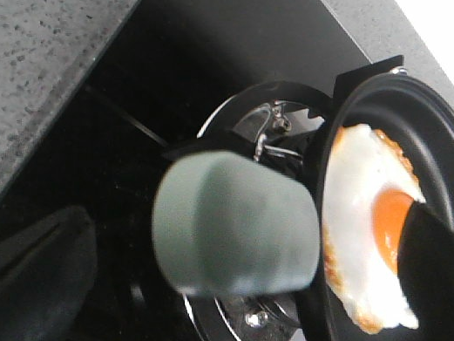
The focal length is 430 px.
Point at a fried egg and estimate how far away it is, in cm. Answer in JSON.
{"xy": [371, 184], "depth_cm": 20.4}
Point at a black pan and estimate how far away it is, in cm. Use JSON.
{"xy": [395, 104], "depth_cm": 23.5}
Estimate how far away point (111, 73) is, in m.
0.20
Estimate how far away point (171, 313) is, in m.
0.20
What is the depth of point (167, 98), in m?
0.22
